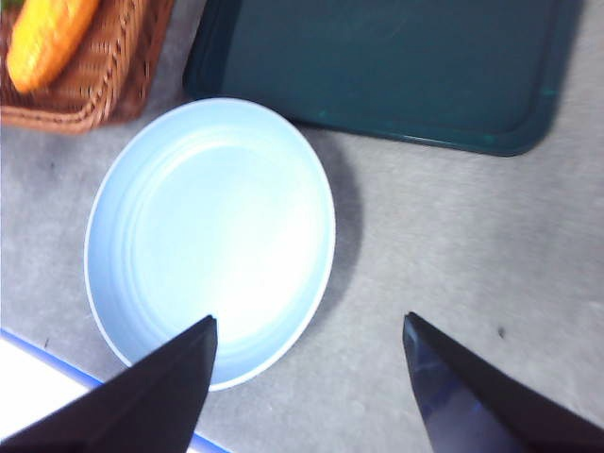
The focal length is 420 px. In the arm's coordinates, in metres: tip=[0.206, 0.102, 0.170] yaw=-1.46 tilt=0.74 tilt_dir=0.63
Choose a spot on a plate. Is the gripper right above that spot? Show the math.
Plate: at (211, 236)
Spot straight below the gripper: (410, 334)
Offset right in the image ~ -0.139 m
Offset up in the image ~ 0.068 m
Image right, in the arm's axes = (cos(yaw), sin(yaw)) = (cos(-1.46), sin(-1.46)) = (0.111, -0.994)
Image up, in the arm's axes = (-sin(yaw), cos(yaw)) = (0.994, 0.111)
Move = offset right * image right + offset up * image up = -0.139 * (0.111, -0.994) + 0.068 * (0.994, 0.111) = (0.052, 0.146) m
Goal = tip + move = (0.206, 0.102) + (0.052, 0.146) = (0.258, 0.248) m
Distance to move = sqrt(0.052**2 + 0.146**2) = 0.155 m
Lined up (within 0.02 m)? 0.155 >= 0.02, so no
